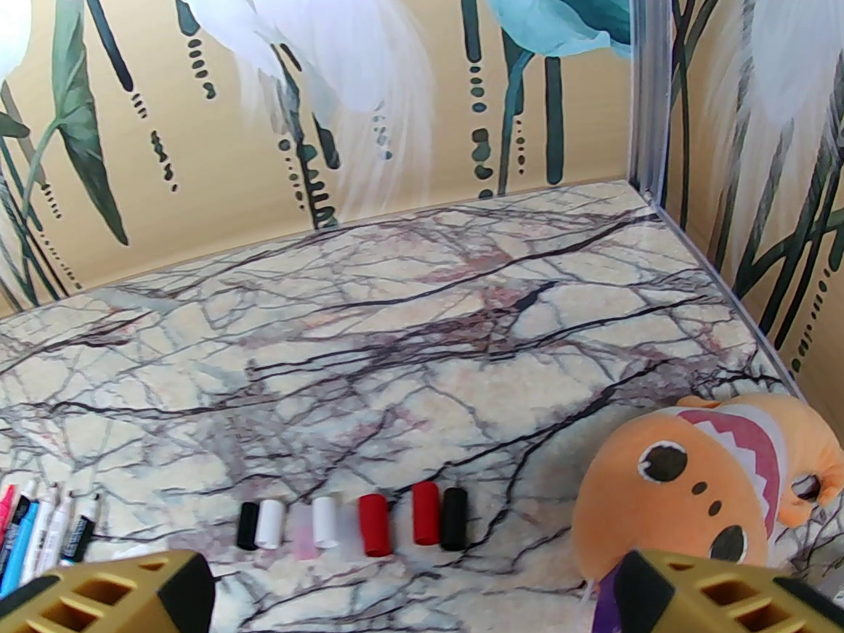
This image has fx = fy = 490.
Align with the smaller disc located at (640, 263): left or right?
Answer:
no smaller disc in this image
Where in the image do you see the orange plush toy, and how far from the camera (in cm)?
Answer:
(711, 472), 17.7 cm
